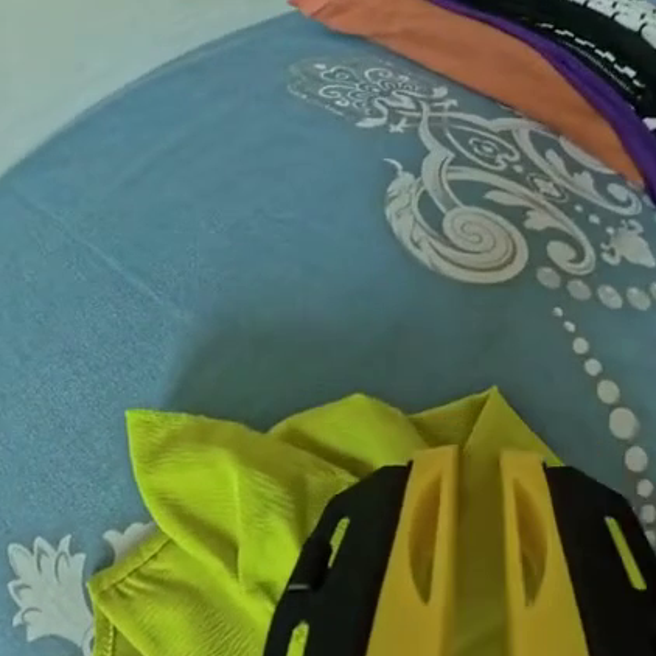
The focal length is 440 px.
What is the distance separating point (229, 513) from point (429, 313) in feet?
0.55

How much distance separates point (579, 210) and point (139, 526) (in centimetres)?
38.3

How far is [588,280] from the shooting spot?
0.944 feet

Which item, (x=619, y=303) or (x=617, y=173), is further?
(x=617, y=173)

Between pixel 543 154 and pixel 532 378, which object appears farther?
pixel 543 154

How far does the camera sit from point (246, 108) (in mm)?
389

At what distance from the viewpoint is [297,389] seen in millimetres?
250

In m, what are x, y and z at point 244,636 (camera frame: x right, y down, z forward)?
(-0.050, 0.139, 0.177)

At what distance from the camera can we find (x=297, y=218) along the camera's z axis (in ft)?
1.04

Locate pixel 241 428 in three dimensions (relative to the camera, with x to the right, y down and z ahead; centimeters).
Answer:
(-3.9, 4.1, 19.2)

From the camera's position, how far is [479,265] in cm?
29.4

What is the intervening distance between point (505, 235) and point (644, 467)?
192mm

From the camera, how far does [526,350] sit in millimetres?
258

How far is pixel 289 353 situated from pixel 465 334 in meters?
0.11

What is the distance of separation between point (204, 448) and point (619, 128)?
40.5cm

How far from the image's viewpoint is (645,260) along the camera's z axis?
0.30m

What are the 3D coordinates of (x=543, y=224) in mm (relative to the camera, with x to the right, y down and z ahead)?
(158, -89, 316)

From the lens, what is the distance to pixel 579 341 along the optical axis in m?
0.26

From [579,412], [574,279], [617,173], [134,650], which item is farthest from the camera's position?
[617,173]

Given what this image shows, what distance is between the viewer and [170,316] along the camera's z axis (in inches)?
10.96

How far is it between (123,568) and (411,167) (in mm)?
329

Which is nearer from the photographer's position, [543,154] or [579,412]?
[579,412]

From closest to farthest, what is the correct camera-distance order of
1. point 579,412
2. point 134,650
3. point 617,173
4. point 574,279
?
point 134,650
point 579,412
point 574,279
point 617,173
